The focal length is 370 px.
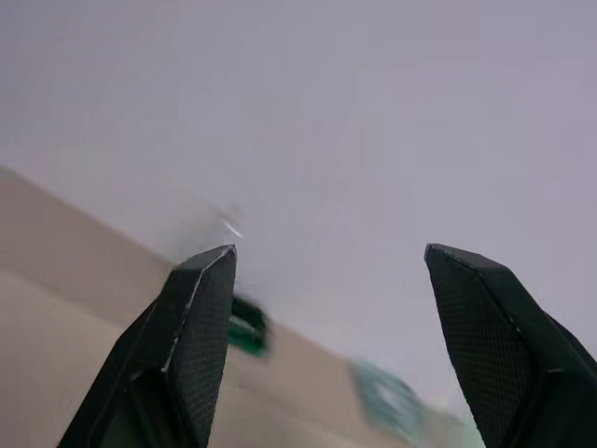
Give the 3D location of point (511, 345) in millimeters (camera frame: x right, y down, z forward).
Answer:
(37, 21, 64)

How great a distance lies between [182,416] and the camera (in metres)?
0.062

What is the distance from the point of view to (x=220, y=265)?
0.292 feet

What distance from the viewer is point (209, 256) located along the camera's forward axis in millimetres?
92

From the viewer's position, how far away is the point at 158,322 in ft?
0.211

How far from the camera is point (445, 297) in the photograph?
9.3 cm

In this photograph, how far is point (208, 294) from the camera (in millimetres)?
78

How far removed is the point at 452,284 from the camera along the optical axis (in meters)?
0.088

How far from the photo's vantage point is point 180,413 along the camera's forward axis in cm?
6.1

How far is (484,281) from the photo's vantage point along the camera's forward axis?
7.4cm

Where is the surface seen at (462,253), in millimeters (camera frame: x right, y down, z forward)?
(41, 7, 91)
